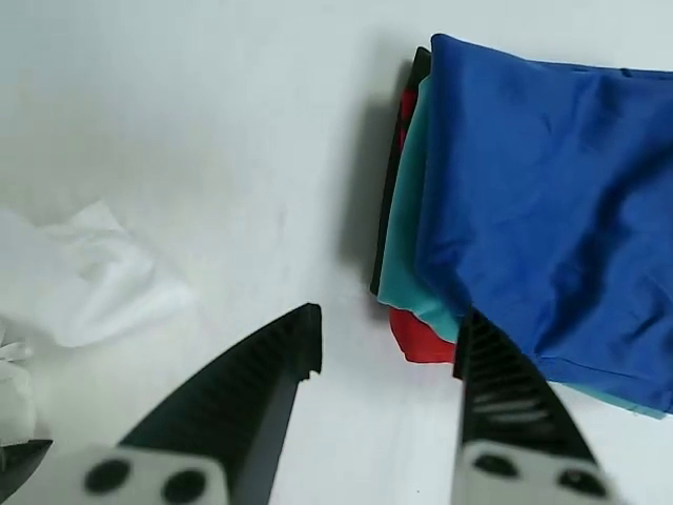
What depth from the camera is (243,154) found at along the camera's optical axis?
10.36 inches

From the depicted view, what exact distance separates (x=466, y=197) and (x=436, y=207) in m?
0.013

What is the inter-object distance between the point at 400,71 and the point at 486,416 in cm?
23.2

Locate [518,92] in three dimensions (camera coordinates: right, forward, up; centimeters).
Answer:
(7.8, 21.5, 7.3)

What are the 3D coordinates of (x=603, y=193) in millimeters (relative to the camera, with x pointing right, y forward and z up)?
(119, 220, 28)

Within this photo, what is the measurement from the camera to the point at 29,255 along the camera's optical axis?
0.815 feet

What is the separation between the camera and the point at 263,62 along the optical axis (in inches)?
10.52

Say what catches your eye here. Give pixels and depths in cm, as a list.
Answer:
- white shirt (96, 274): 25.2 cm

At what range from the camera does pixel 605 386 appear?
0.695ft

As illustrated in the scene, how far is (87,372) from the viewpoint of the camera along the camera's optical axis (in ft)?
0.814

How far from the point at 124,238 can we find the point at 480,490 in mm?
234

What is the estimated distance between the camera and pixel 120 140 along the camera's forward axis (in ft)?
0.842

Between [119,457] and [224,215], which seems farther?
[224,215]

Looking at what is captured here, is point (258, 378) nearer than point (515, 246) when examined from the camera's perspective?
Yes

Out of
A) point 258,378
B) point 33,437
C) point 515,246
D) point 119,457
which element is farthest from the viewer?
point 33,437

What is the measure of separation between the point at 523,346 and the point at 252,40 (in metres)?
0.214

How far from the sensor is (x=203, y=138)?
26.1 centimetres

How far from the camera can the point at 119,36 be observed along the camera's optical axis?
259mm
